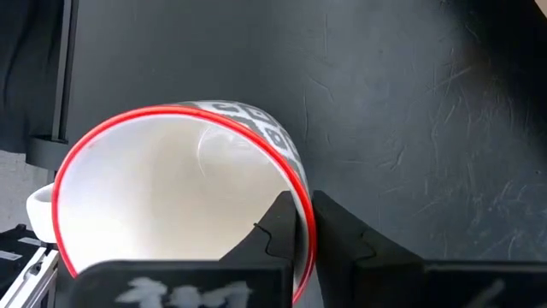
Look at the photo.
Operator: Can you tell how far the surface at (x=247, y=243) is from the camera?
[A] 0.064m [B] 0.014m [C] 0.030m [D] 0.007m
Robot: [A] 0.064m
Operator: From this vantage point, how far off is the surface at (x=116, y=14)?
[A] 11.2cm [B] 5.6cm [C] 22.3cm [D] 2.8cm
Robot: [C] 22.3cm
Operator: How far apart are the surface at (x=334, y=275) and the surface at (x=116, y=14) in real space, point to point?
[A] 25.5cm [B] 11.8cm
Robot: [A] 25.5cm
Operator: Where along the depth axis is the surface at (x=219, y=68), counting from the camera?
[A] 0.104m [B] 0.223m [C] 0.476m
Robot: [B] 0.223m
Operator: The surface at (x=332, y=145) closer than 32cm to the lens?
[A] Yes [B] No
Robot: [A] Yes
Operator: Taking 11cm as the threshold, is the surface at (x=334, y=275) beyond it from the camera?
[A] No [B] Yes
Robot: [A] No
